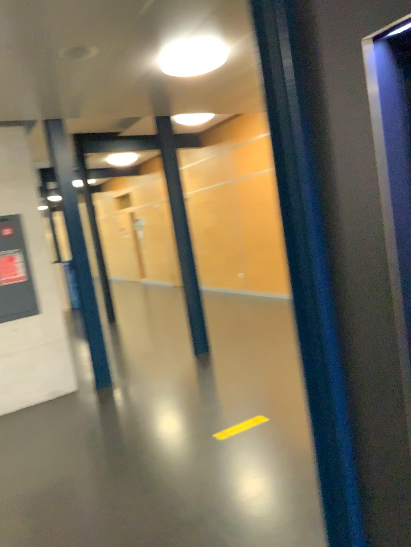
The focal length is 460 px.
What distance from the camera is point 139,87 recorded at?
3568mm

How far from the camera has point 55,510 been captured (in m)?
2.53

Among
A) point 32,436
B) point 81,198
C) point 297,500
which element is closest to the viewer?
point 297,500

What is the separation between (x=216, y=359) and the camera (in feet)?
15.7

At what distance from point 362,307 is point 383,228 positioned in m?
0.28

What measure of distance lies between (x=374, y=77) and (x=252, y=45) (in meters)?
1.99

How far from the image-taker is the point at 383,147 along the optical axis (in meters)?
1.26

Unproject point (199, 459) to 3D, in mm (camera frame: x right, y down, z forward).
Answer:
(-33, 1180, 2812)

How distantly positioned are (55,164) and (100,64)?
5.07 ft

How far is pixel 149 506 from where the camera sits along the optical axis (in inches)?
95.7

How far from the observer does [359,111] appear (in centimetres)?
132

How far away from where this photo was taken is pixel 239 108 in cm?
477

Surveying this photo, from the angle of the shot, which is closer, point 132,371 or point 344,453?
point 344,453

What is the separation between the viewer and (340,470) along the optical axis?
1.68 m

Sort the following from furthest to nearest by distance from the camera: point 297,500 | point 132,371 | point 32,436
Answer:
point 132,371
point 32,436
point 297,500

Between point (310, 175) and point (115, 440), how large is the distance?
2.51 m

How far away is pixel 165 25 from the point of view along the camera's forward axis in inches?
99.9

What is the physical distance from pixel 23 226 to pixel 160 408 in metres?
2.08

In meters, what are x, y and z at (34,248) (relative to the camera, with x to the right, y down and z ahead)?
(-1.59, -0.18, 4.29)

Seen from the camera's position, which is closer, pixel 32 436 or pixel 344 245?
pixel 344 245

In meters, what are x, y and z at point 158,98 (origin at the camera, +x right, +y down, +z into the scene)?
(-0.40, -1.45, 3.93)

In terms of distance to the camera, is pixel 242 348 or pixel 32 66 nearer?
pixel 32 66

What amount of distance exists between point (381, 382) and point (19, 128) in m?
3.92
